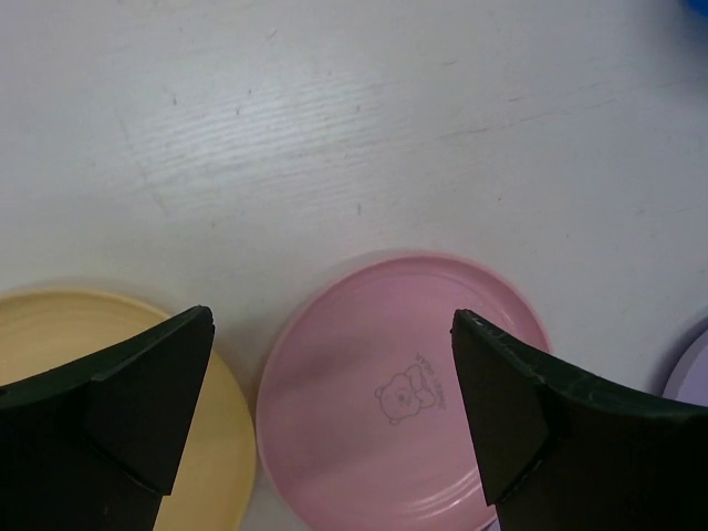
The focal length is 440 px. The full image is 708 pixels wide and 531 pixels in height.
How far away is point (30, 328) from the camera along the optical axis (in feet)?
0.779

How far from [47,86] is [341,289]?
0.195 m

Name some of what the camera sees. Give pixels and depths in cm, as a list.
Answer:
- pink plate [398,387]: 28.9 cm

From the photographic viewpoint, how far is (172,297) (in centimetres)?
25.5

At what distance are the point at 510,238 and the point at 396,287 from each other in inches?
3.49

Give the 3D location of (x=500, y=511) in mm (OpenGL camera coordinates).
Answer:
(37, -58, -103)

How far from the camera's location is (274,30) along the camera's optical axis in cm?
25.2

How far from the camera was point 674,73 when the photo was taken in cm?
31.2

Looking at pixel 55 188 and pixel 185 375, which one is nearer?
pixel 185 375

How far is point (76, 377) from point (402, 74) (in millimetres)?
251

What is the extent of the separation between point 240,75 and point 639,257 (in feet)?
1.013

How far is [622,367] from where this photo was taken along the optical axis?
0.330 meters

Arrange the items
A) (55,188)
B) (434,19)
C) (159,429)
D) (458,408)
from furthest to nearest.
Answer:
(458,408)
(434,19)
(55,188)
(159,429)

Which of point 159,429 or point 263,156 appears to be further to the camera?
point 263,156

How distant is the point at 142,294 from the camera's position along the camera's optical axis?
252mm

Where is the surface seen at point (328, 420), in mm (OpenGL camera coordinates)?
(-11, -98, -280)

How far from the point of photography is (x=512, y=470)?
0.095 metres

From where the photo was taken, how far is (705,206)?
331 millimetres
